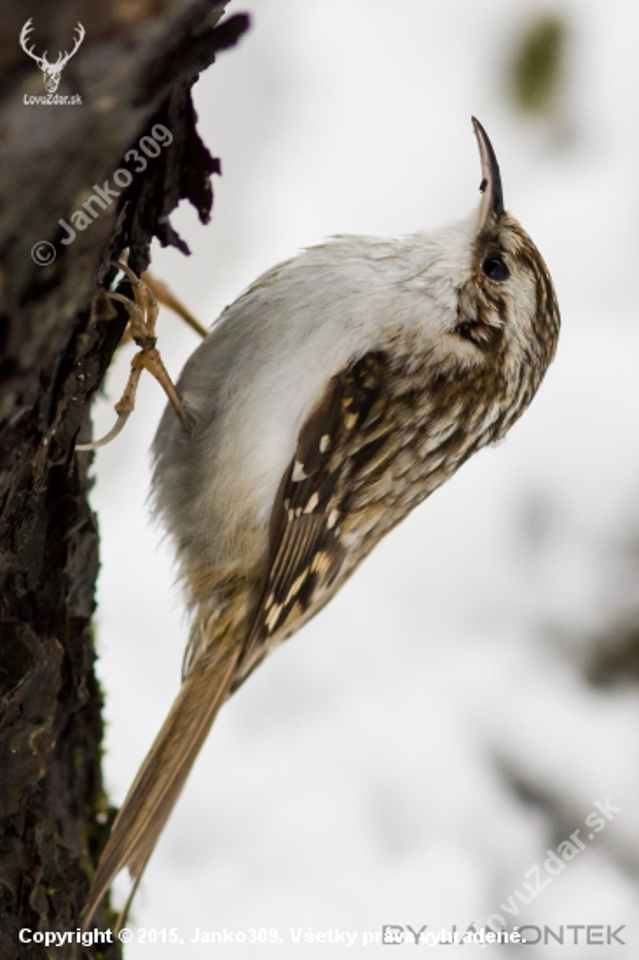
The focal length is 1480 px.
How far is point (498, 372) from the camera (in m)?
0.200
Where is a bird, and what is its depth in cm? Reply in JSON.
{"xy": [329, 445], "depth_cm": 18.8}
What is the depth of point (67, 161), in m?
0.123
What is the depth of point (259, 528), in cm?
19.0
